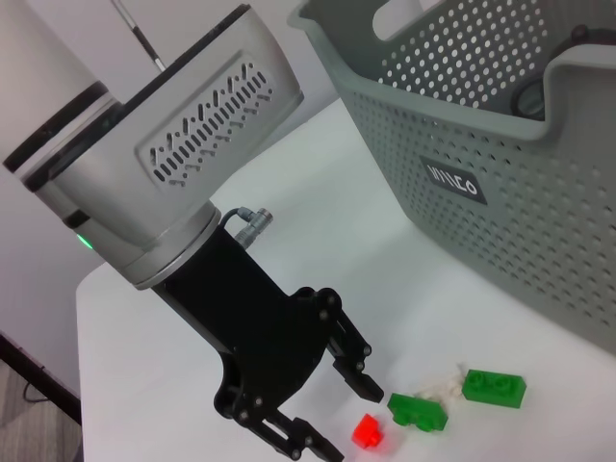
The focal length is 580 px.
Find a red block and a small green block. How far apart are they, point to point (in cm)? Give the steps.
Red block: pixel (367, 435), depth ≈ 34.3 cm
Small green block: pixel (484, 387), depth ≈ 33.1 cm
Offset across the image ≈ 7.2 cm
Depth offset = 34.3 - 33.1 = 1.2 cm
Distance = √(offset across the image² + depth offset²) = √(7.2² + 1.2²) = 7.3 cm
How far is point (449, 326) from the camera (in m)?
0.39
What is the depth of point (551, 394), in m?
0.32
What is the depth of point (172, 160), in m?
0.24
